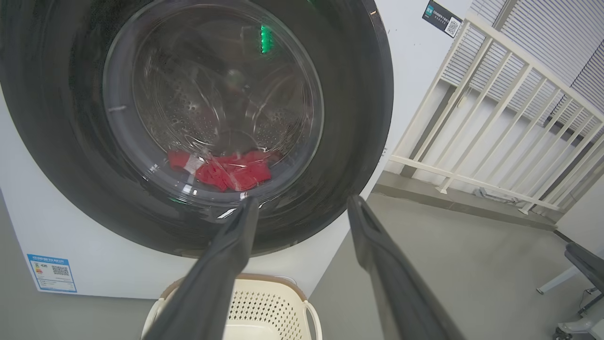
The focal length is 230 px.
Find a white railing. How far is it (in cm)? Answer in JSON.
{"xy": [540, 161], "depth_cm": 141.1}
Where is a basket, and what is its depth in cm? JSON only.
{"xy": [271, 305], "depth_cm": 50.4}
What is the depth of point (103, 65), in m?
0.265
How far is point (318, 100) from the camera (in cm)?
32.1
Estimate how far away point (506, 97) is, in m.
1.208
